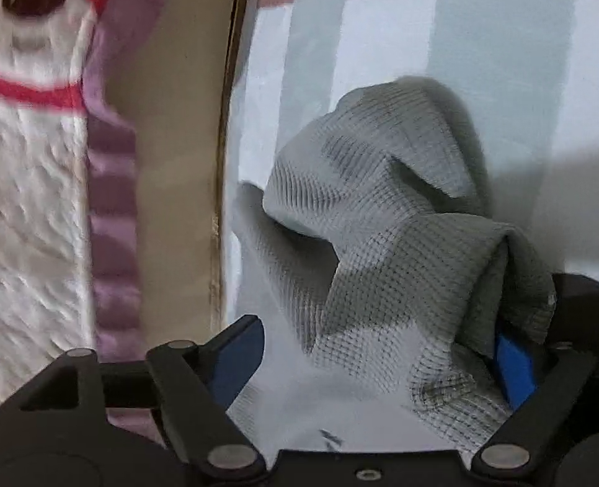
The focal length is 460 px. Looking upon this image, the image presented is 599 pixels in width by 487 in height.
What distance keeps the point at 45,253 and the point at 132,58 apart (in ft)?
0.615

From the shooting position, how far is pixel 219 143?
38.6 centimetres

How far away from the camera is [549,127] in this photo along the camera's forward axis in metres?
0.124

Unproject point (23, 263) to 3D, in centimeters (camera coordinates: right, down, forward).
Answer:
(-25.2, 2.1, 37.4)

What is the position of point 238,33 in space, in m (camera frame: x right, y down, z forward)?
(-0.051, -0.160, 0.337)

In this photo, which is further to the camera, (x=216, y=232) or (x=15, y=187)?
(x=216, y=232)

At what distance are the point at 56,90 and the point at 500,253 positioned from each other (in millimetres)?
331

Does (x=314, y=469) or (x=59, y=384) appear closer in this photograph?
(x=314, y=469)

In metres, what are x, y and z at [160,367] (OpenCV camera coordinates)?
(-0.028, 0.025, 0.090)

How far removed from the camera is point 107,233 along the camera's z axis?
39.1 cm

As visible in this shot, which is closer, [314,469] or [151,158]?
[314,469]

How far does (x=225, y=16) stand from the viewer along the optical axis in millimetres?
333

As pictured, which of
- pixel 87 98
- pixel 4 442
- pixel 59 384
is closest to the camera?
pixel 4 442

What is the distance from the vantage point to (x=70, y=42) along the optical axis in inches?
11.44

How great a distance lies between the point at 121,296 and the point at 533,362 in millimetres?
401

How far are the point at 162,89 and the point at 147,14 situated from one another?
6.5 centimetres

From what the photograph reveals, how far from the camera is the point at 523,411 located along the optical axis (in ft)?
0.216

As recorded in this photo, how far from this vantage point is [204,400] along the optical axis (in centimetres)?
7.6

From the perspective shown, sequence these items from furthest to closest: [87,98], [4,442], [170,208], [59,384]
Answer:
[170,208]
[87,98]
[59,384]
[4,442]

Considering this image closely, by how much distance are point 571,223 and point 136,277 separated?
15.04 inches

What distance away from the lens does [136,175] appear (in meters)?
0.376

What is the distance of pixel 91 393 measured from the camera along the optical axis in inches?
3.02

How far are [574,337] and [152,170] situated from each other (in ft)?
1.141
